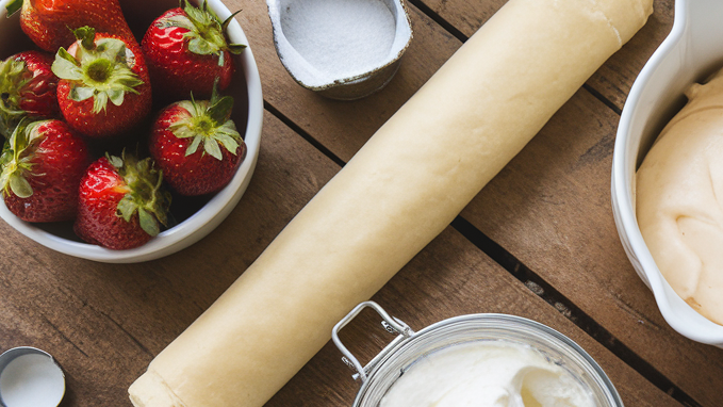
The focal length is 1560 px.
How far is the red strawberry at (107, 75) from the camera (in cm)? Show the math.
Edges: (90, 26), (90, 136)
True size ≈ 3.8 cm
Size in pixels = 136 − 26 = 110 px
Depth = focal length × true size / size in pixels = 1560 × 3.8 / 110 = 53.9 cm
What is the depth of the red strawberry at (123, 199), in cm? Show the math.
Edges: (123, 149), (123, 249)
True size ≈ 3.6 cm
Size in pixels = 249 − 149 = 100 px
Depth = focal length × true size / size in pixels = 1560 × 3.6 / 100 = 56.2 cm
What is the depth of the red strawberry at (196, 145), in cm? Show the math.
Edges: (178, 101), (221, 189)
True size ≈ 3.4 cm
Size in pixels = √((221 − 178)² + (189 − 101)²) = 98 px
Depth = focal length × true size / size in pixels = 1560 × 3.4 / 98 = 54.1 cm
